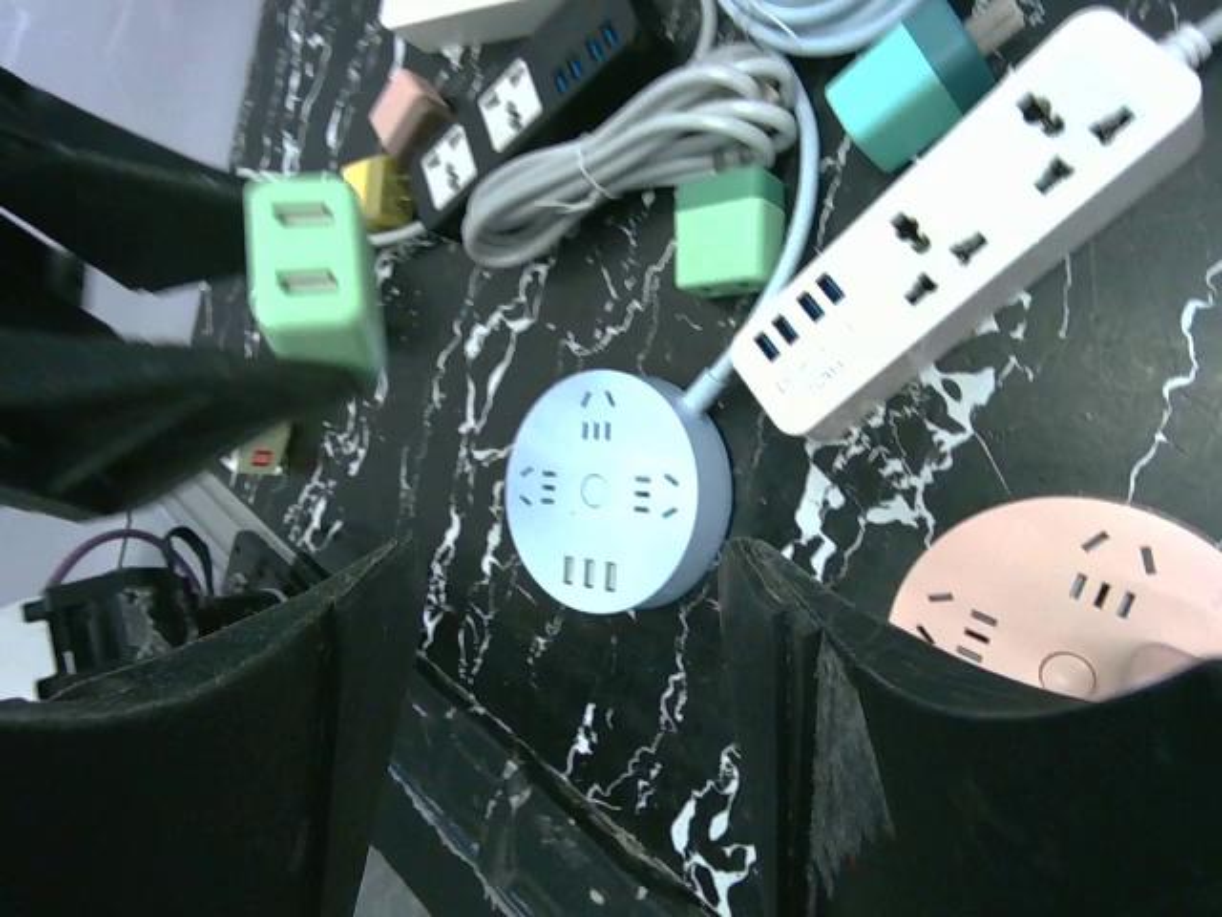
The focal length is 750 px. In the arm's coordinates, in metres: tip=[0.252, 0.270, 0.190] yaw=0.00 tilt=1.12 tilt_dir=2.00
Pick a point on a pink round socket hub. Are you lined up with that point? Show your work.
Pink round socket hub: pixel (1075, 597)
Spot straight below the gripper: (875, 539)
Error right in the image ≈ 0.070 m
Error up in the image ≈ -0.016 m
Image right, in the arm's axes = (cos(yaw), sin(yaw)) = (cos(0.00), sin(0.00)) = (1.000, 0.000)
Image up, in the arm's axes = (-sin(yaw), cos(yaw)) = (0.000, 1.000)
Move = error right × image right + error up × image up = 0.070 × (1.000, 0.000) + (-0.016) × (0.000, 1.000) = (0.070, -0.016) m
Goal = tip + move = (0.252, 0.270) + (0.070, -0.016) = (0.322, 0.254) m
Distance to move = √(0.070² + (-0.016)²) = 0.072 m
Lined up (within 0.02 m)? 0.072 ≥ 0.02, so no
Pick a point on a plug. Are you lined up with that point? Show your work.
Plug: pixel (316, 310)
Spot straight below the gripper: (875, 539)
Error right in the image ≈ -0.060 m
Error up in the image ≈ 0.055 m
Image right, in the arm's axes = (cos(yaw), sin(yaw)) = (cos(0.00), sin(0.00)) = (1.000, 0.000)
Image up, in the arm's axes = (-sin(yaw), cos(yaw)) = (0.000, 1.000)
Move = error right × image right + error up × image up = -0.060 × (1.000, 0.000) + 0.055 × (0.000, 1.000) = (-0.060, 0.055) m
Goal = tip + move = (0.252, 0.270) + (-0.060, 0.055) = (0.192, 0.325) m
Distance to move = √((-0.060)² + 0.055²) = 0.081 m
Lined up (within 0.02 m)? 0.081 ≥ 0.02, so no
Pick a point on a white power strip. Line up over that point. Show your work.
White power strip: pixel (1096, 119)
Spot straight below the gripper: (875, 539)
Error right in the image ≈ 0.082 m
Error up in the image ≈ 0.126 m
Image right, in the arm's axes = (cos(yaw), sin(yaw)) = (cos(0.00), sin(0.00)) = (1.000, 0.000)
Image up, in the arm's axes = (-sin(yaw), cos(yaw)) = (0.000, 1.000)
Move = error right × image right + error up × image up = 0.082 × (1.000, 0.000) + 0.126 × (0.000, 1.000) = (0.082, 0.126) m
Goal = tip + move = (0.252, 0.270) + (0.082, 0.126) = (0.334, 0.396) m
Distance to move = √(0.082² + 0.126²) = 0.150 m
Lined up before moving (within 0.02 m)? 0.150 ≥ 0.02, so no
